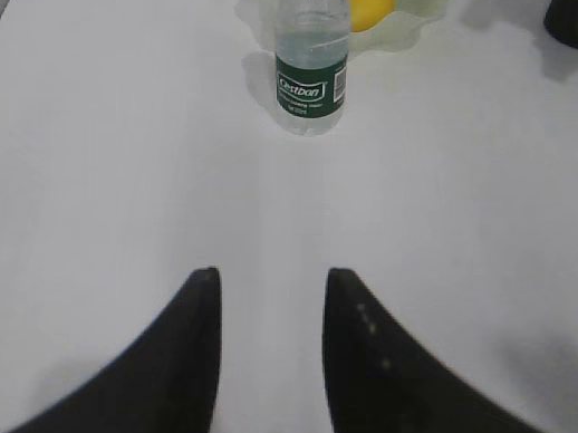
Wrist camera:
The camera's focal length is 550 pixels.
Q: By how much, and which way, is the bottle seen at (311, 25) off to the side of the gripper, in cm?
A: 3.4 to the right
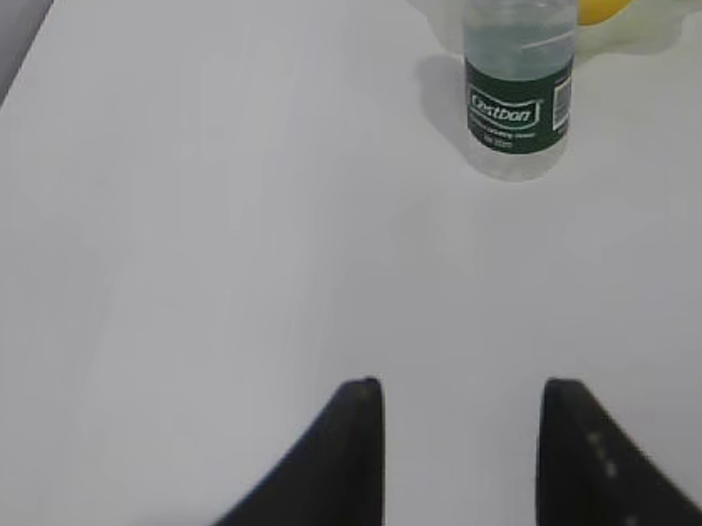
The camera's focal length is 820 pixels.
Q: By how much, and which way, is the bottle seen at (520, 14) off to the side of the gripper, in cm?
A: 3.4 to the right
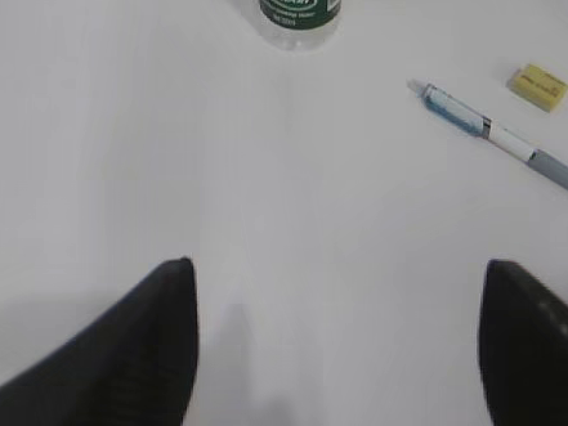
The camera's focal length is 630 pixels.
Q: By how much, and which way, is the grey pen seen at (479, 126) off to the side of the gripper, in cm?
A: 9.8 to the right
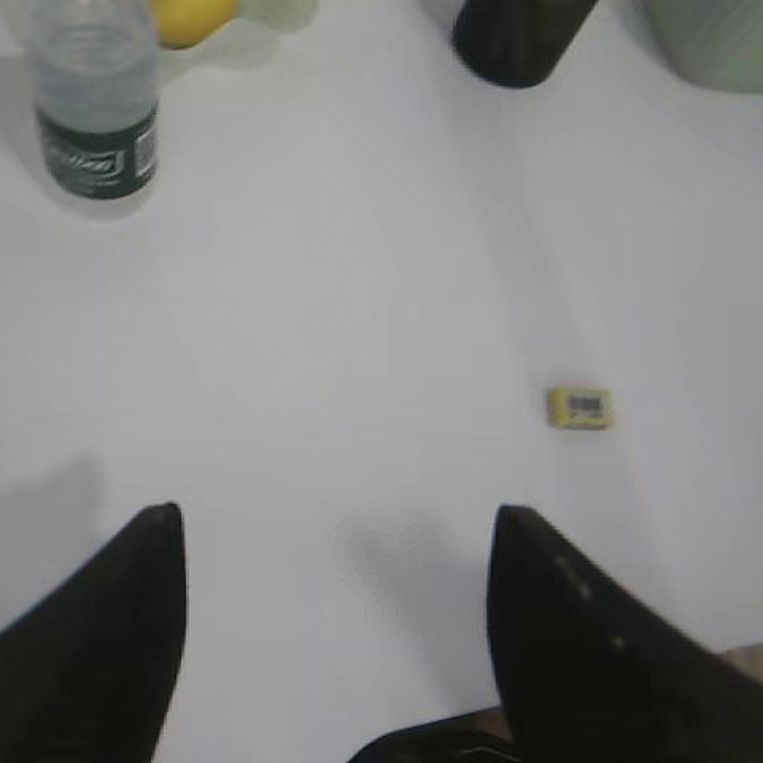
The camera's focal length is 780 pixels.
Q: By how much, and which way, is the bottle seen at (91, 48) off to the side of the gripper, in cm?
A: 10.1 to the left
